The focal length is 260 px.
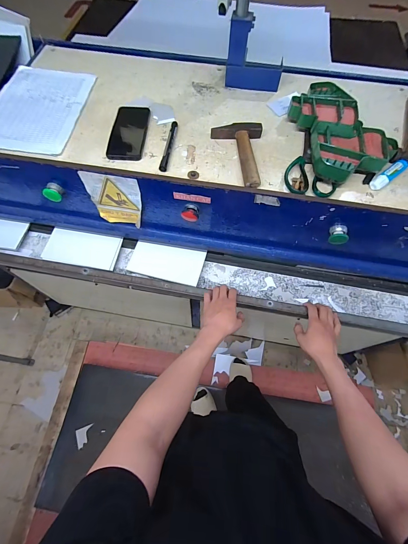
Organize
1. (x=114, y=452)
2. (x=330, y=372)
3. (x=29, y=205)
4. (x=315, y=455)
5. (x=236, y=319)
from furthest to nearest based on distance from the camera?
1. (x=315, y=455)
2. (x=29, y=205)
3. (x=236, y=319)
4. (x=330, y=372)
5. (x=114, y=452)

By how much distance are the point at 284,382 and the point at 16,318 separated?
1.645 metres

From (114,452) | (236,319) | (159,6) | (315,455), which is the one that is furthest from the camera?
(159,6)

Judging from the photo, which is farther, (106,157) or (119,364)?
(119,364)

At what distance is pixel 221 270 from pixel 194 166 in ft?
0.976

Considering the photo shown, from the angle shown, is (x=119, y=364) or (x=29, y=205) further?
(x=119, y=364)

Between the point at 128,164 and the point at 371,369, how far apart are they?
1727 millimetres

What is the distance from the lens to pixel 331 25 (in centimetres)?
145.0

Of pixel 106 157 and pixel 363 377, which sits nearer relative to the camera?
pixel 106 157

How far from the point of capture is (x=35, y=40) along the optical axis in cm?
73.7

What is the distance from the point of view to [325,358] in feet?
1.829

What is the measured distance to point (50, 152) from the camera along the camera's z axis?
0.562 metres

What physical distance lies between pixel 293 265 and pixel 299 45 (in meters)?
1.351

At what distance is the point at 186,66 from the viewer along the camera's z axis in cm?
69.9

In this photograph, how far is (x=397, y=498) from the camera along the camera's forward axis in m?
0.340

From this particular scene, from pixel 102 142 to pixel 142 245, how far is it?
65.8 cm

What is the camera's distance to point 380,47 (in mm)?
1400

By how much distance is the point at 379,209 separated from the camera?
0.498 m

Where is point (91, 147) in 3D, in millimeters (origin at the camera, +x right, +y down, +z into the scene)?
(-246, -272, 570)

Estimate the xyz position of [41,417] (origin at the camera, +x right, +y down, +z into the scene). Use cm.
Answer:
(-89.6, 80.5, 144.5)

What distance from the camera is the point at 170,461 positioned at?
39.1 centimetres

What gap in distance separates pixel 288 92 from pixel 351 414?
71.8 cm

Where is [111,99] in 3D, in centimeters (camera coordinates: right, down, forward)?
(-22.3, -41.6, 63.2)
